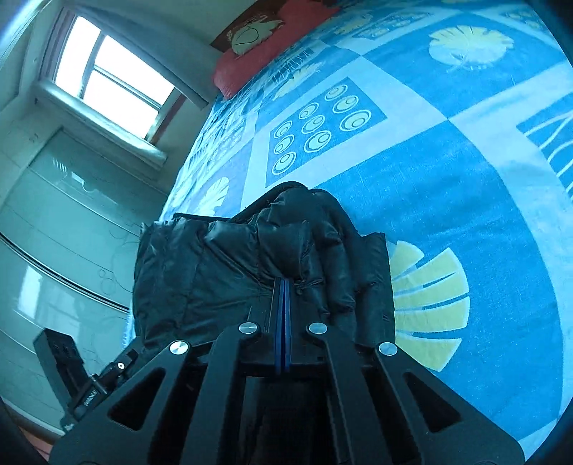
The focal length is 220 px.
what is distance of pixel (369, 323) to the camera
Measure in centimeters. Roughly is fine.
Roughly 11 centimeters.
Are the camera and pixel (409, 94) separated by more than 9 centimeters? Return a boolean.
True
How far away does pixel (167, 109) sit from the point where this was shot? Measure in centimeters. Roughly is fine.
Approximately 155 centimeters.
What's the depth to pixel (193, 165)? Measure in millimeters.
About 738 millimeters.
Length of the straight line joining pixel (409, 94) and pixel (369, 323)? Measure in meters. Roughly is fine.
Just about 0.21 meters.
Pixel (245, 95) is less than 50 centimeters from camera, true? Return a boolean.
False
